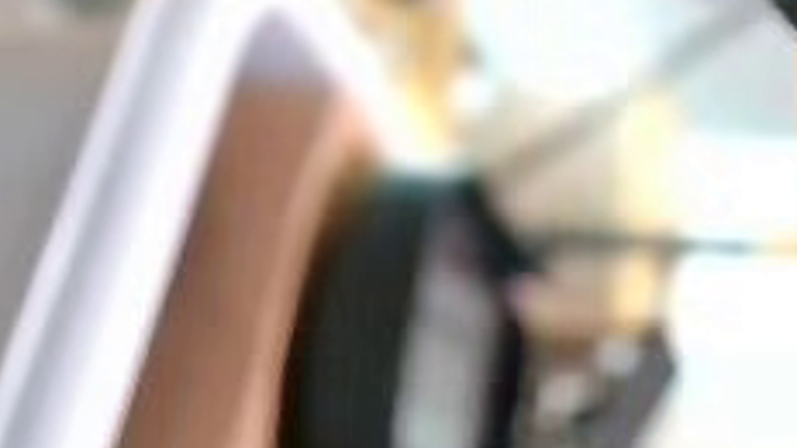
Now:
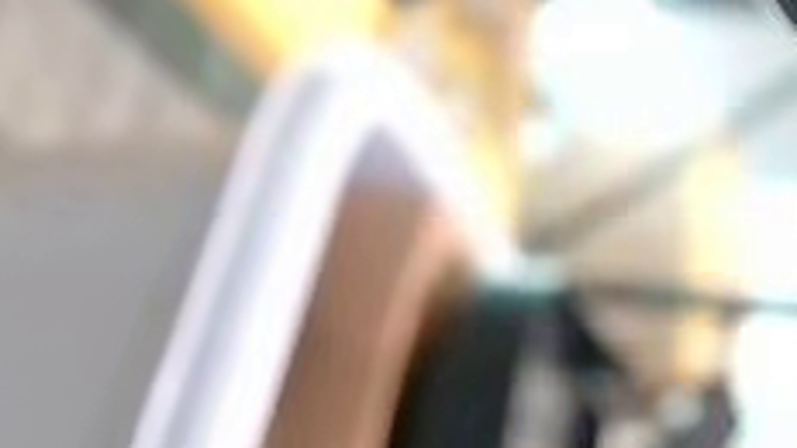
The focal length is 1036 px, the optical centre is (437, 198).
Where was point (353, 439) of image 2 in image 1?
[254, 320]
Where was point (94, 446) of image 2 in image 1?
out of view
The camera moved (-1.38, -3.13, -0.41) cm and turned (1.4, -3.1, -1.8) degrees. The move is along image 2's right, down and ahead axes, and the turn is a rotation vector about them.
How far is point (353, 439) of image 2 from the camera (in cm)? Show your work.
In image 1: (254, 320)
Lens distortion: small
Corrected for the turn = (254, 320) rotated by (-1.4, 3.1, 1.8) degrees = (307, 340)
Shift in y = 340 - 439 = -99 px
Pixels from centre = 340 - 198 = 142 px
Depth = (focal length · move down - pixels from centre · move ahead) / shift = (1036 · (-3.13) - 142 · (-0.41)) / (-99) = (-3242.68 - (-58.22)) / (-99) = -3184.46 / (-99) = 32.2 cm
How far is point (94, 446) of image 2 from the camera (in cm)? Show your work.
In image 1: out of view, so can't triangulate
Depth ≈ 30.7 cm
